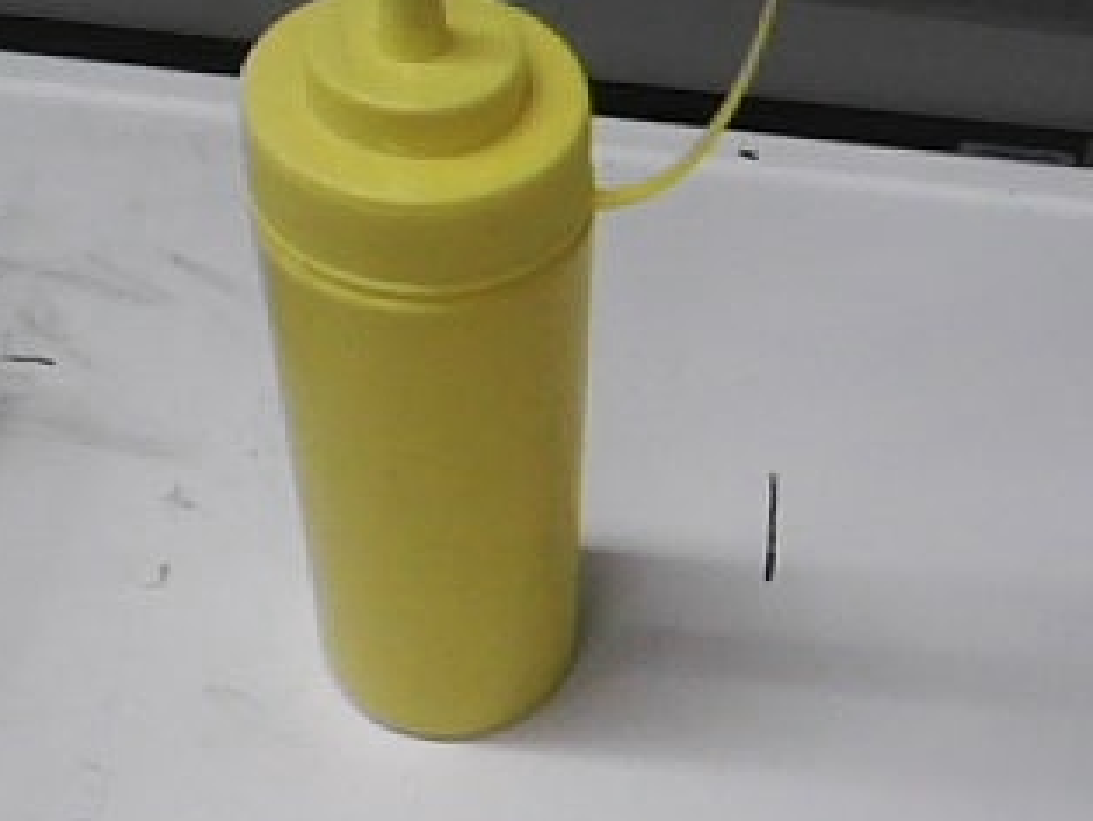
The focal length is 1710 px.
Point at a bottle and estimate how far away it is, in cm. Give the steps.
Pixel: (419, 161)
Endpoints: (274, 315), (586, 289)
Size in pixels = sqrt((586 - 274)**2 + (315 - 289)**2) = 313 px
Actual size ~ 5.7 cm
Distance = focal length * actual size / size in pixels = 1710 * 5.7 / 313 = 31.1 cm
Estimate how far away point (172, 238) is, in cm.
50.9
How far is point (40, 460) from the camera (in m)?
0.454
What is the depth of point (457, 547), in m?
0.356
